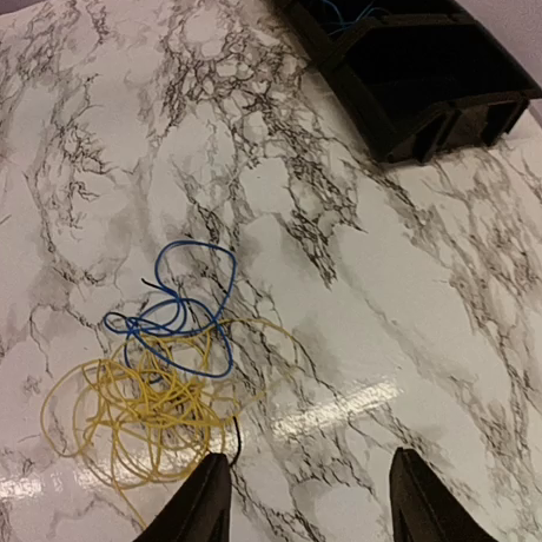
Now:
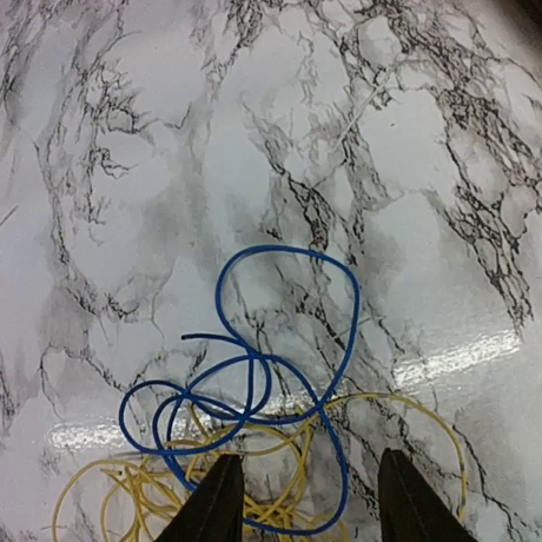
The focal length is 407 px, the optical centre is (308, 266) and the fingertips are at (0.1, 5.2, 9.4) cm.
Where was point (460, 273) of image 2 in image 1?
[292, 256]
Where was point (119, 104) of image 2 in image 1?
[90, 154]
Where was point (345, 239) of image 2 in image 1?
[229, 238]
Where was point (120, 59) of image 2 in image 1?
[89, 123]
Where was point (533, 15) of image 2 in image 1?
[348, 110]
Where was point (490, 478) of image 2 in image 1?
[318, 369]
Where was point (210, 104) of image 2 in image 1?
[151, 160]
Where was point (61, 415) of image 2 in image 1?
[45, 350]
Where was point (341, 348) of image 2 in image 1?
[226, 294]
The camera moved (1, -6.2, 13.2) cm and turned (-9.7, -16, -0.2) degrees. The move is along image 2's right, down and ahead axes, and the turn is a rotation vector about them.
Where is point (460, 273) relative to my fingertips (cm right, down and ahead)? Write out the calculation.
Match in image 1: (292, 256)
Lens distortion: small
Corrected for the turn = (292, 256) rotated by (9.7, 16, 0.2) degrees = (409, 184)
Shift in y = 184 - 273 = -89 px
Pixels from centre = 184 - 266 = -82 px
Depth = (focal length · move down - pixels from centre · move ahead) / shift = (407 · (-6.2) - (-82) · 13.2) / (-89) = (-2523.4 - (-1082.4)) / (-89) = -1441 / (-89) = 16.2 cm
Right of the camera ≈ 6.3 cm
Down from the camera ≈ 0.3 cm
Offset = (right, down, depth) - fingertips = (6.3, 0.3, 16.2) - (0.1, 5.2, 9.4) = (6.2, -4.9, 6.8) cm
Would the fingertips close on that exact spot? no
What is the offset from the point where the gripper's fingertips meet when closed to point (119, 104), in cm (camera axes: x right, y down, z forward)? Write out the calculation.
Match in image 1: (90, 154)
Lens distortion: too large to triangulate
Estimated depth ≈ 21.4 cm
Right of the camera ≈ -11.4 cm
Down from the camera ≈ -9.8 cm
Offset = (right, down, depth) - fingertips = (-11.4, -9.8, 21.4) - (0.1, 5.2, 9.4) = (-11.5, -15.0, 12.0) cm
Would the fingertips close on that exact spot? no
